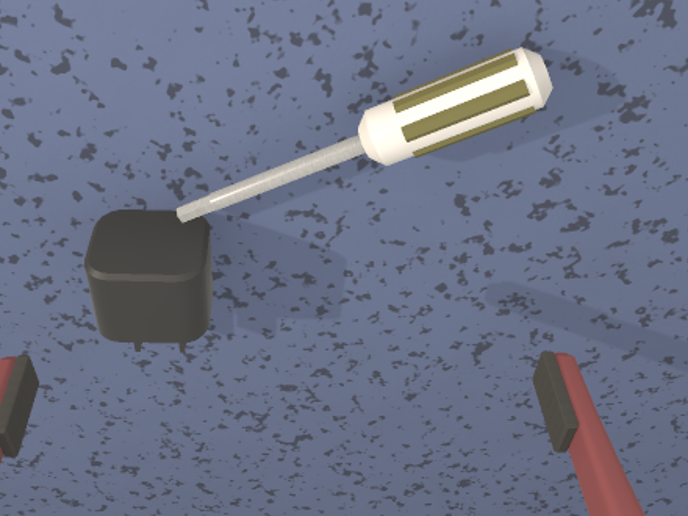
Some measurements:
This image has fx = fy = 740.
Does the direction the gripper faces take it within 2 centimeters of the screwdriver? No.
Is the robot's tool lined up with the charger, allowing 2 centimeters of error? No.
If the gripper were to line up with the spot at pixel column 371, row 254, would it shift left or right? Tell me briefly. I'm going with right.
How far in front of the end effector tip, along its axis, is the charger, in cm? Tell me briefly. 3.8 centimeters or so.
